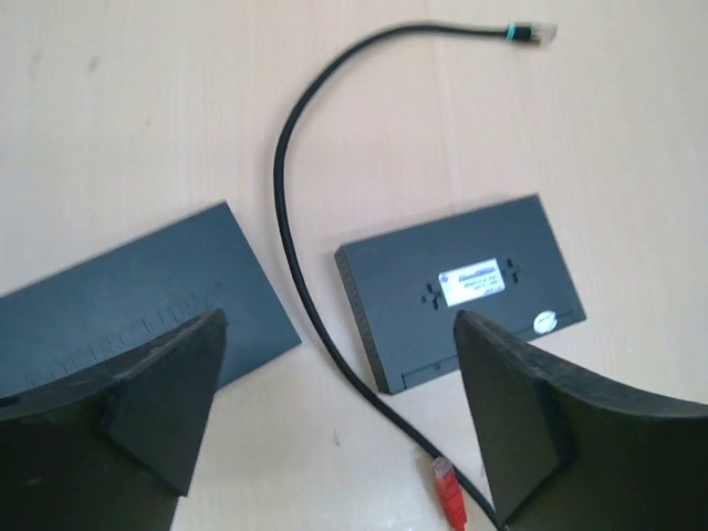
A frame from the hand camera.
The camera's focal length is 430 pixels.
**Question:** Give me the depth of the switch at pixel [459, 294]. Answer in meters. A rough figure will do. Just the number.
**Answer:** 0.29

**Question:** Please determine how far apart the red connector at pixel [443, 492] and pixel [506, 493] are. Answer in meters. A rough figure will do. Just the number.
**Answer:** 0.19

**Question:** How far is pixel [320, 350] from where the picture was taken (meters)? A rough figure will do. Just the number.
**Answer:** 0.28

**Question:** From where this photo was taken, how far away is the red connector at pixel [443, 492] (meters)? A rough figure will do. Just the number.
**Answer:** 0.27

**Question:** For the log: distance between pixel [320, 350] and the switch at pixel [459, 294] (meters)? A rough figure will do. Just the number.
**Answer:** 0.10

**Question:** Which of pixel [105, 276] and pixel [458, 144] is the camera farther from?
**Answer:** pixel [458, 144]

